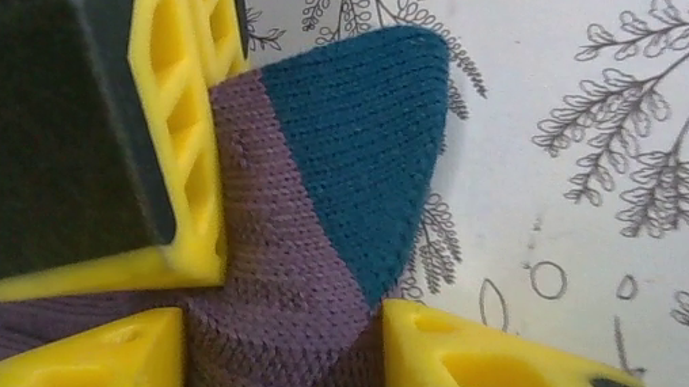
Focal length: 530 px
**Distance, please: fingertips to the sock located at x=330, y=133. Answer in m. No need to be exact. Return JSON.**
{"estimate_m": 0.04}

